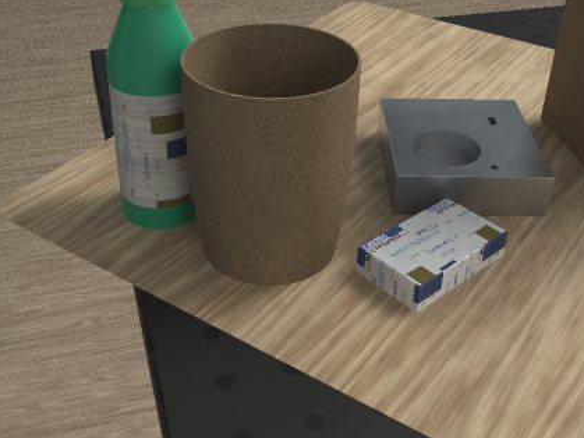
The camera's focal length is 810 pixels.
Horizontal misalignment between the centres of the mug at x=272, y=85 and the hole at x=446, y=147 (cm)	12.3 centimetres
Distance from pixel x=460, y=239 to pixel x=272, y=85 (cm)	13.3 centimetres
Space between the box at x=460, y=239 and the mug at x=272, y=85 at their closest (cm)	1.4 centimetres
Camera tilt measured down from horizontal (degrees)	36°
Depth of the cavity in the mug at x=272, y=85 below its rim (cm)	10.5 centimetres
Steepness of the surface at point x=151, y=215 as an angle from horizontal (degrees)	90°
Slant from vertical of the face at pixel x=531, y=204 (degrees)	0°
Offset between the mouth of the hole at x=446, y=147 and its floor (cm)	1.2 centimetres
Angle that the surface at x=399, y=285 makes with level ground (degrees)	89°
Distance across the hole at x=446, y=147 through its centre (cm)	4.2 centimetres
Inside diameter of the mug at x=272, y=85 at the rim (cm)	8.6 centimetres
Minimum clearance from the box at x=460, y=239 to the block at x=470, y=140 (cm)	0.6 centimetres
